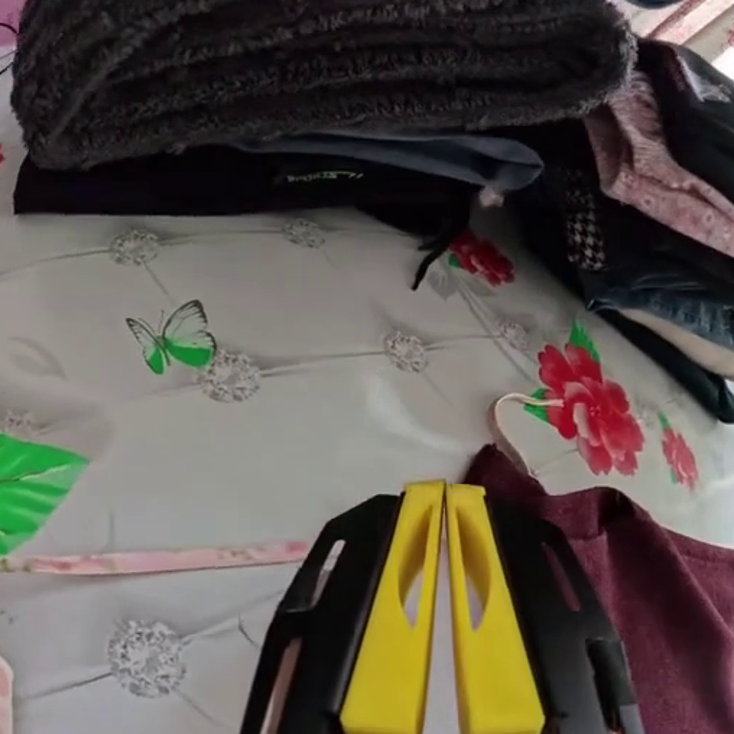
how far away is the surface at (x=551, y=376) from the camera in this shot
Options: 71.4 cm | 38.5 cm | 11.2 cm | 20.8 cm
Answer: 38.5 cm
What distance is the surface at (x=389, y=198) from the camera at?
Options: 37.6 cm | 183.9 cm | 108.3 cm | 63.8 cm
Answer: 37.6 cm
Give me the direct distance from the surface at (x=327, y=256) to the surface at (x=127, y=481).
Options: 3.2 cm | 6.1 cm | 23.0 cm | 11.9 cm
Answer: 23.0 cm
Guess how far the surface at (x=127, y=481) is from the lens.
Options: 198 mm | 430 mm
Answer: 198 mm
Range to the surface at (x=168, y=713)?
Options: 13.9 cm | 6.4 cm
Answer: 13.9 cm
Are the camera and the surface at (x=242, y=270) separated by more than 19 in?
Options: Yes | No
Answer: No
